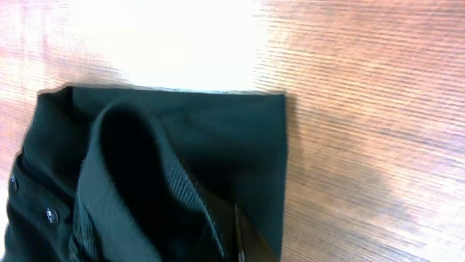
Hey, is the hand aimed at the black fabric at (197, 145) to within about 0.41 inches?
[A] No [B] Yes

A

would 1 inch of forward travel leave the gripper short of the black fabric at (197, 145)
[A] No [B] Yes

B

